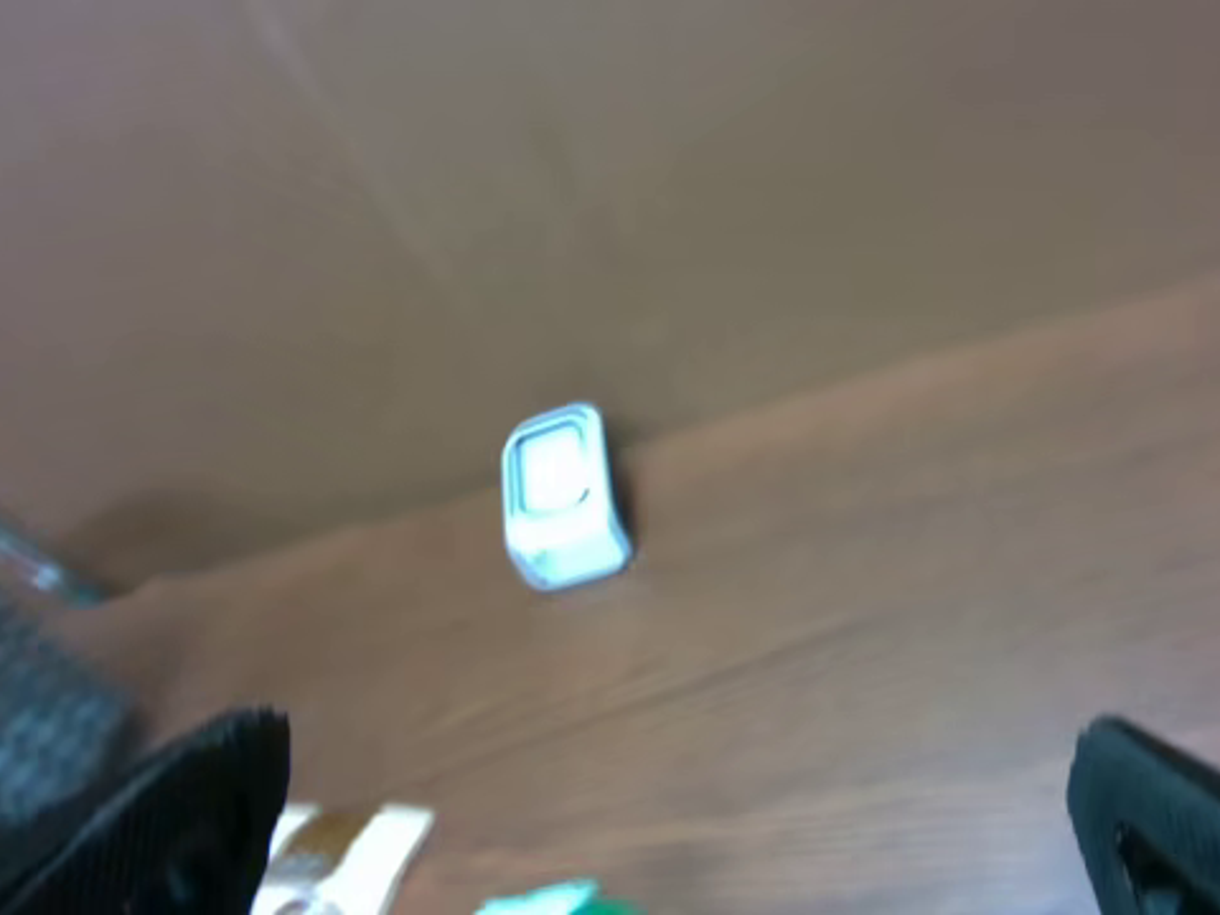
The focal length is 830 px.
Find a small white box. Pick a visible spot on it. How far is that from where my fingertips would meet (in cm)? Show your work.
Where the fingertips would meet: at (679, 757), depth ≈ 9.5 cm
Small white box: at (562, 519), depth ≈ 65.9 cm
Ahead = object depth - fingertip depth = 65.9 - 9.5 = 56.4 cm
Right of the fingertips ≈ -9.4 cm
Down from the fingertips ≈ 1.7 cm
Straight-line distance = √(ahead² + right² + down²) = √(56.4² + (-9.4)² + 1.7²) = 57.2 cm
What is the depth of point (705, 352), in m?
0.725
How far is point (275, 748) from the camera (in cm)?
9.5
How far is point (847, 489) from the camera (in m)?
0.645
